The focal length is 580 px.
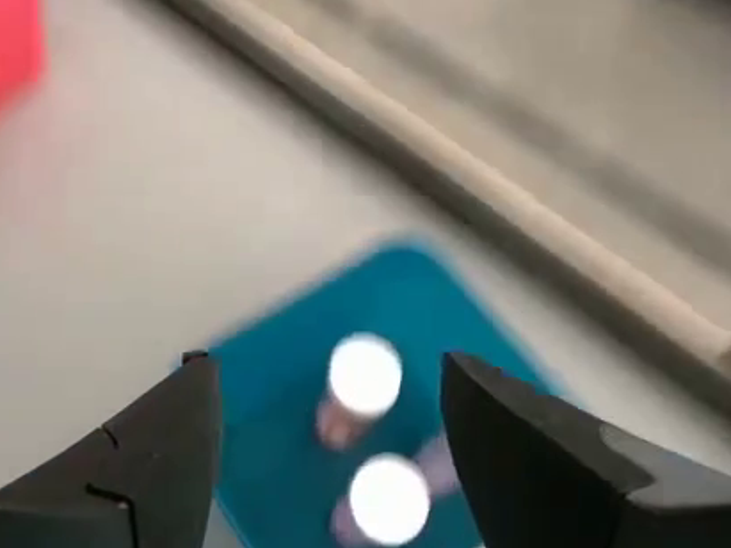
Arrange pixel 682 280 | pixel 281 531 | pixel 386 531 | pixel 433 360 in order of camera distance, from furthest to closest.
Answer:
1. pixel 682 280
2. pixel 433 360
3. pixel 281 531
4. pixel 386 531

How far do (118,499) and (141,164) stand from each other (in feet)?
0.922

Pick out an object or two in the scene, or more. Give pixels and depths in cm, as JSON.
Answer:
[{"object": "white-capped medicine bottle", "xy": [363, 376], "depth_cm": 20.1}]

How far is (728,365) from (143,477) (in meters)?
0.310

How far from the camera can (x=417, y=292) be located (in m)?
0.253

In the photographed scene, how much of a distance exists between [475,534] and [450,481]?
0.026 metres

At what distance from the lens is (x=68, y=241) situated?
275mm

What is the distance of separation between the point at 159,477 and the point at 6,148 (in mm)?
301

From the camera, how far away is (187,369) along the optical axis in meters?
0.095

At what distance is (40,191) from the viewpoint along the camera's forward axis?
28.5cm

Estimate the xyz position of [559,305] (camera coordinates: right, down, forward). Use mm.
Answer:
(98, 16, 310)

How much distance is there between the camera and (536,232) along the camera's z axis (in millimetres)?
322

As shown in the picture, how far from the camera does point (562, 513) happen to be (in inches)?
2.79

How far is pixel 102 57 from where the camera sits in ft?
1.111

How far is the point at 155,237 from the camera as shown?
28.5 centimetres

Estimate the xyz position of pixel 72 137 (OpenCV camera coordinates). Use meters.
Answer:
(-0.164, -0.076, 0.305)

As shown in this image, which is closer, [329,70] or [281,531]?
[281,531]

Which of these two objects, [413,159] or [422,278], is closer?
[422,278]
